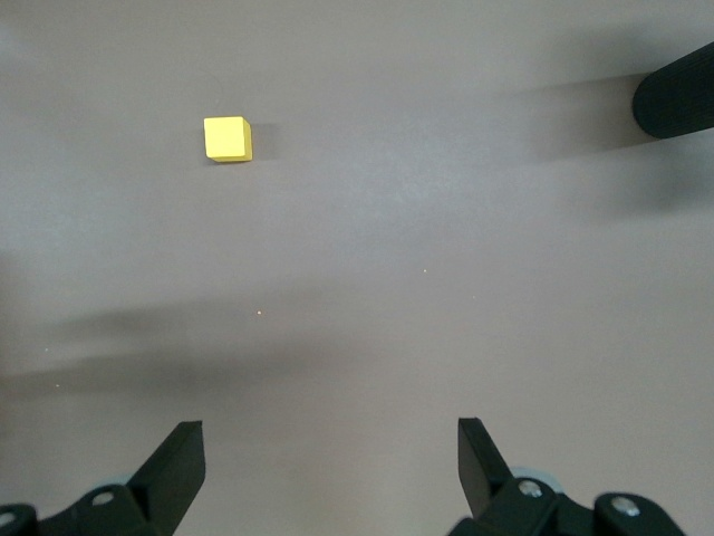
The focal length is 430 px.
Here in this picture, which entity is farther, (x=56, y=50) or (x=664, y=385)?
(x=664, y=385)

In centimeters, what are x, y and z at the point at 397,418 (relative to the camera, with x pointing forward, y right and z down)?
(64.2, 5.6, 22.1)

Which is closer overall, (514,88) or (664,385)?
(514,88)

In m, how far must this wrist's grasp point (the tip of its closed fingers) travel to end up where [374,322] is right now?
0.463

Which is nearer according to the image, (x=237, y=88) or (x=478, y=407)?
(x=237, y=88)

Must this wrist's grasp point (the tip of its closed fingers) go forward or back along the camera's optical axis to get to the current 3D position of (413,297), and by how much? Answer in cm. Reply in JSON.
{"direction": "forward", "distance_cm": 45.9}

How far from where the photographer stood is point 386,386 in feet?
2.087

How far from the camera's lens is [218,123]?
54.2 centimetres

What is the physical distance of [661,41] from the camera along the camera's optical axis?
593 mm

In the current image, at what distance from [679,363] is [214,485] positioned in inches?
28.52

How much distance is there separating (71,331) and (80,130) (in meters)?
0.283

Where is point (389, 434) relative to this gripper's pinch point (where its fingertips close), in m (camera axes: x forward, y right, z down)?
(0.480, 0.056, 0.187)

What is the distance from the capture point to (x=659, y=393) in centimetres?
64.8

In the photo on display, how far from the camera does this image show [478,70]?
592 mm

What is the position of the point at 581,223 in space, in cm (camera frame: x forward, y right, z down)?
(61.8, 32.0, -6.6)

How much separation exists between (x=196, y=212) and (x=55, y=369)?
1.019 ft

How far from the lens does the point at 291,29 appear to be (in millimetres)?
580

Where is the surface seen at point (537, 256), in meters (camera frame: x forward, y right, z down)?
(0.621, 0.256, -0.019)

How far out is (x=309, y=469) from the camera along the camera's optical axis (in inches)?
25.47

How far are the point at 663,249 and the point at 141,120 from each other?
765 mm

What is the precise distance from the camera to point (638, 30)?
1.939ft

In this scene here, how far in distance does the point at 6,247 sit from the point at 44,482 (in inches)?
13.87

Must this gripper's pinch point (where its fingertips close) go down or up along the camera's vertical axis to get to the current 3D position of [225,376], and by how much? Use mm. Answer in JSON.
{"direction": "down", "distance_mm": 96}

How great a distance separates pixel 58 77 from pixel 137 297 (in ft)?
1.034

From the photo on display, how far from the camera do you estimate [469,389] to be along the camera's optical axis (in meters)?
0.640
